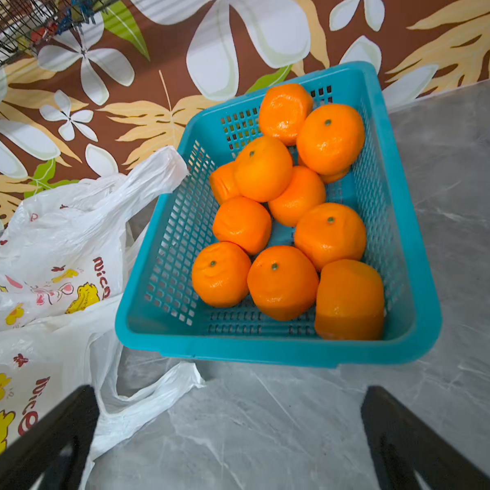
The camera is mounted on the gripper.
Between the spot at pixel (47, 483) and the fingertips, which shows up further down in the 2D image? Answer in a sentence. The spot at pixel (47, 483) is further down in the 2D image.
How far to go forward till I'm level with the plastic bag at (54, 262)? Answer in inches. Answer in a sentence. Along the gripper's pointing direction, the plastic bag at (54, 262) lies ahead of the fingertips by 12 in.
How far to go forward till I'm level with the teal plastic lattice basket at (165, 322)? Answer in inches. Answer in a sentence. Along the gripper's pointing direction, the teal plastic lattice basket at (165, 322) lies ahead of the fingertips by 7 in.
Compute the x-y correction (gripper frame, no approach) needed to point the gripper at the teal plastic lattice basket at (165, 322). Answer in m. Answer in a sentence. To center the teal plastic lattice basket at (165, 322) on the tool axis, the gripper moves 0.07 m to the left and 0.12 m down.
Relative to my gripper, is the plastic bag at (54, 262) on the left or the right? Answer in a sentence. In the photo, the plastic bag at (54, 262) is found to the left of the gripper.
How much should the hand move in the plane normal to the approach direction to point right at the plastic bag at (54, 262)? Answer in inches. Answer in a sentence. Aligning the claw with the plastic bag at (54, 262) in the tool frame takes 10 in to the left and 5 in down.
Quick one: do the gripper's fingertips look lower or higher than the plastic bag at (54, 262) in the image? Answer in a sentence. In the image, the gripper's fingertips appear lower than the plastic bag at (54, 262).
